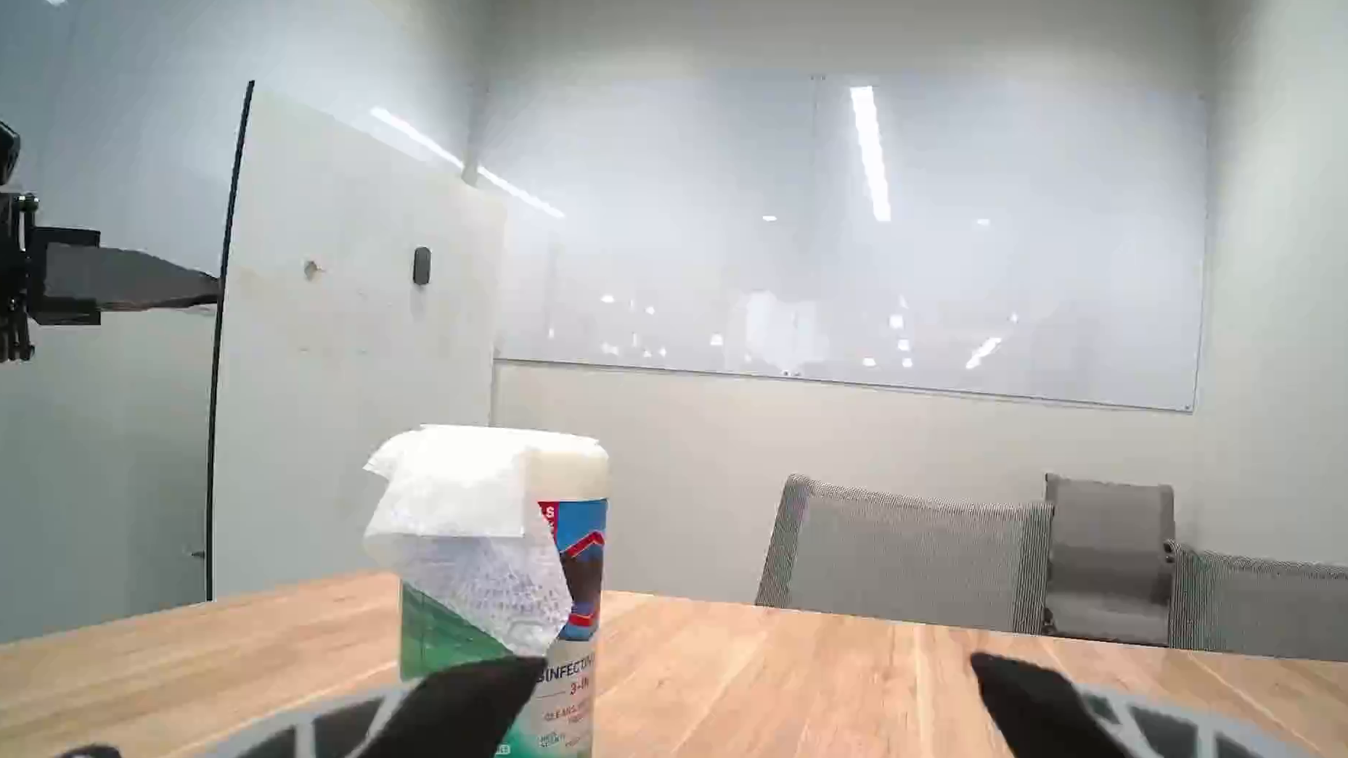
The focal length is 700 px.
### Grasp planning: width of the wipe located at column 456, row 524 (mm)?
77 millimeters

